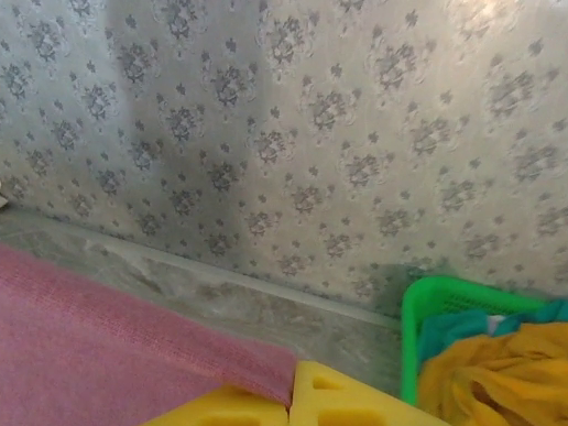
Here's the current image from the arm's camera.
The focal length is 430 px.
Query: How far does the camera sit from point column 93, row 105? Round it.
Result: Around 55 cm
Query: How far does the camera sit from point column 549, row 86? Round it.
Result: Around 41 cm
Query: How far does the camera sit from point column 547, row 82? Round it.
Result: Around 41 cm
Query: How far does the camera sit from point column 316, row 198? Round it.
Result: Around 56 cm
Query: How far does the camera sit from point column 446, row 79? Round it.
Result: Around 43 cm
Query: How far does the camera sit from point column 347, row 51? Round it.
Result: Around 44 cm
